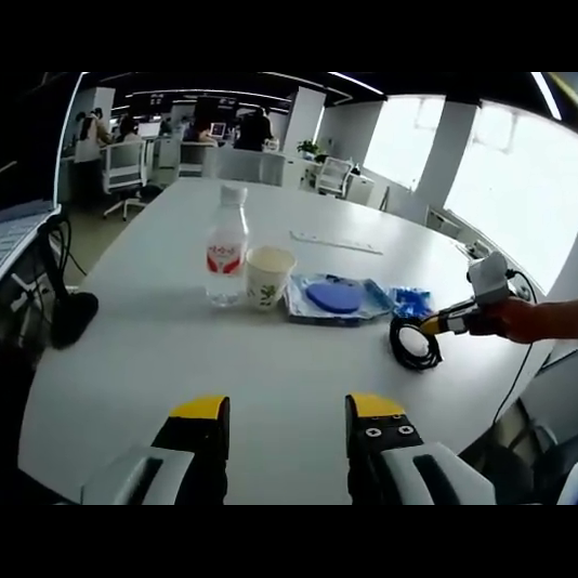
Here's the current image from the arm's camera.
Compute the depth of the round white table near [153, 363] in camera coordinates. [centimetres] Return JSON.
{"result_cm": 22.6}
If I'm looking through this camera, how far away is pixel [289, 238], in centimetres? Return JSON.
{"result_cm": 57.7}
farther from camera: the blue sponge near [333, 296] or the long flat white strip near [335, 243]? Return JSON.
{"result": "long flat white strip"}
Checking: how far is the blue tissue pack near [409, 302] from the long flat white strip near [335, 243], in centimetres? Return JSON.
{"result_cm": 26.7}
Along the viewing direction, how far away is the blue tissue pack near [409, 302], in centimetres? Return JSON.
{"result_cm": 44.7}
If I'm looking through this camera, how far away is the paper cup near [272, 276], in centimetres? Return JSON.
{"result_cm": 30.2}
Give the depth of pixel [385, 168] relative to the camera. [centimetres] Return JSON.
{"result_cm": 339.4}
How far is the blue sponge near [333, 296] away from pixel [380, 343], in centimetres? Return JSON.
{"result_cm": 11.5}
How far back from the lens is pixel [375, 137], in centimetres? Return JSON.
{"result_cm": 352.3}
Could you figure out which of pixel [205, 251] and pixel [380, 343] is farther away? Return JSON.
{"result": "pixel [205, 251]"}
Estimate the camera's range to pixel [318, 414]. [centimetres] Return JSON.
{"result_cm": 22.9}
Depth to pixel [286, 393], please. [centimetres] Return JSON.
{"result_cm": 24.4}
